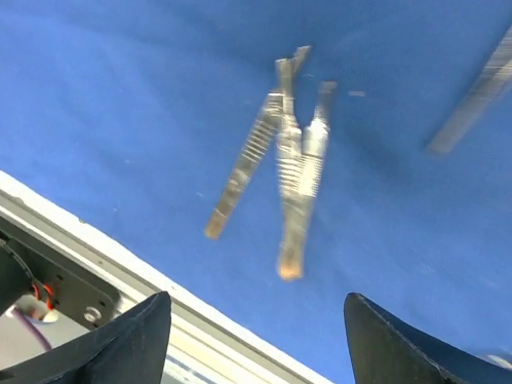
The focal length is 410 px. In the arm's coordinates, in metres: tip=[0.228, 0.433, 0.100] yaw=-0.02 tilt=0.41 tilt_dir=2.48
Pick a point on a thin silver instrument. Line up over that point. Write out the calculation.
Thin silver instrument: at (301, 195)
Where the gripper would land: (306, 203)
Gap right in the picture ≈ -0.003 m
Gap up in the picture ≈ 0.004 m
Picture right, in the arm's axes = (cos(yaw), sin(yaw)) = (cos(-0.02), sin(-0.02)) = (1.000, -0.020)
Picture up, in the arm's axes = (-sin(yaw), cos(yaw)) = (0.020, 1.000)
Move = gap right * picture right + gap up * picture up = -0.003 * (1.000, -0.020) + 0.004 * (0.020, 1.000) = (-0.003, 0.004) m
New position = tip + move = (0.228, 0.433) + (-0.003, 0.004) = (0.225, 0.437) m
Length of the move = sqrt((-0.003)^2 + 0.004^2) = 0.005 m
Lined up before moving (within 0.02 m)? 0.005 < 0.02, so yes
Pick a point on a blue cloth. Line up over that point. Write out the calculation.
Blue cloth: at (116, 105)
Where the gripper would land: (306, 203)
Gap right in the picture ≈ -0.105 m
Gap up in the picture ≈ 0.039 m
Picture right, in the arm's axes = (cos(yaw), sin(yaw)) = (cos(-0.02), sin(-0.02)) = (1.000, -0.020)
Picture up, in the arm's axes = (-sin(yaw), cos(yaw)) = (0.020, 1.000)
Move = gap right * picture right + gap up * picture up = -0.105 * (1.000, -0.020) + 0.039 * (0.020, 1.000) = (-0.104, 0.041) m
New position = tip + move = (0.228, 0.433) + (-0.104, 0.041) = (0.124, 0.474) m
Length of the move = sqrt((-0.104)^2 + 0.041^2) = 0.112 m
Lined up before moving (within 0.02 m)? 0.112 >= 0.02, so no
